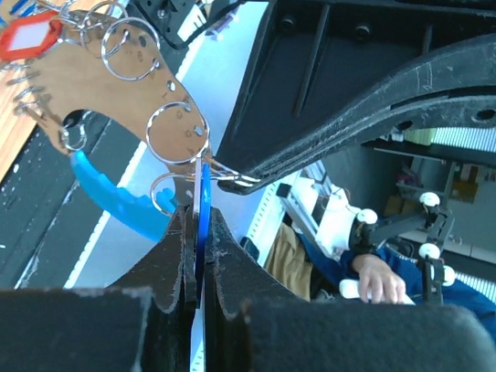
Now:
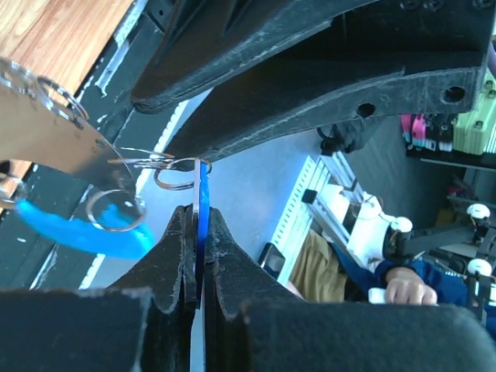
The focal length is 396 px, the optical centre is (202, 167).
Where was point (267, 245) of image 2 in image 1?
[243, 239]
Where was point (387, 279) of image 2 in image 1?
[355, 268]
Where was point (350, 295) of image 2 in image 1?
[315, 283]
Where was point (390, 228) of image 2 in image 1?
[356, 219]
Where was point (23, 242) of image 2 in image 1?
[2, 248]
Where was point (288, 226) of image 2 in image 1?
[262, 219]
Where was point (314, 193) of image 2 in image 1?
[288, 187]
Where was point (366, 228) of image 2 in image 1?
[334, 219]
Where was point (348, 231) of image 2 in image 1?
[317, 223]
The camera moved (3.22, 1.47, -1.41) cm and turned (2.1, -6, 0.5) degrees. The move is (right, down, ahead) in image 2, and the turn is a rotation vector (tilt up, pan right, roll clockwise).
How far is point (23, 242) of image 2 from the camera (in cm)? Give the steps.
In image 1: (2, 248)
Lens distortion: small
Corrected for the turn = (2, 248) rotated by (-2.1, 6, -0.5) degrees = (51, 261)
Parallax in x = 51 - 23 = 28 px
Pixels from centre = 51 - 202 = -151 px
Depth = (focal length * move right - pixels from centre * move ahead) / parallax = (396 * 3.22 - (-151) * (-1.41)) / 28 = (1275.12 - 212.91) / 28 = 1062.21 / 28 = 37.9 cm
